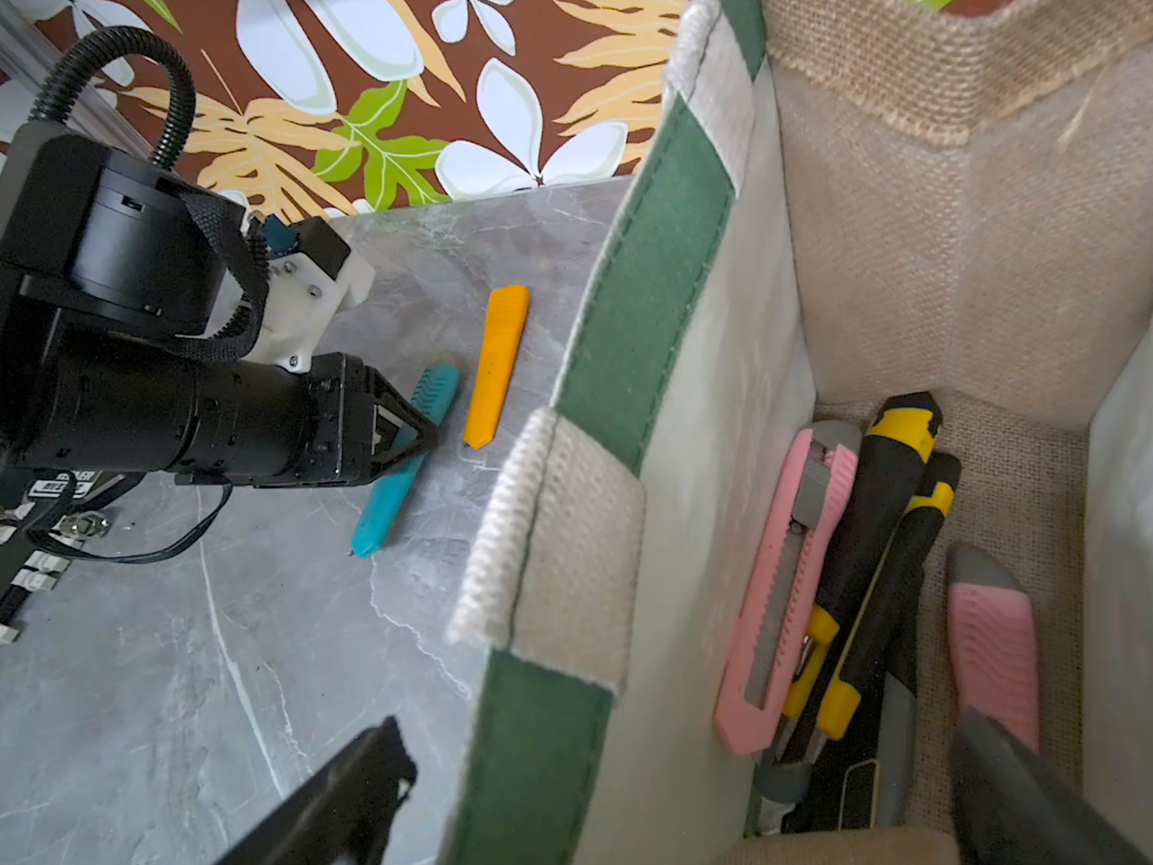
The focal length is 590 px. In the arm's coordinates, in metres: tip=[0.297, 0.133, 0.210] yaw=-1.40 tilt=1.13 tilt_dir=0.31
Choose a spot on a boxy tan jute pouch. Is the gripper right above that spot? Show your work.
Boxy tan jute pouch: pixel (648, 269)
Where the gripper would land: (789, 848)
Gap right in the picture ≈ -0.001 m
Gap up in the picture ≈ 0.097 m
Picture right, in the arm's axes = (cos(yaw), sin(yaw)) = (cos(-1.40), sin(-1.40)) = (0.170, -0.985)
Picture up, in the arm's axes = (-sin(yaw), cos(yaw)) = (0.985, 0.170)
Move = gap right × picture right + gap up × picture up = -0.001 × (0.170, -0.985) + 0.097 × (0.985, 0.170) = (0.095, 0.017) m
Target = tip + move = (0.297, 0.133) + (0.095, 0.017) = (0.392, 0.150) m
Length of the move = √(0.095² + 0.017²) = 0.097 m
Lined up (within 0.02 m)? 0.097 ≥ 0.02, so no
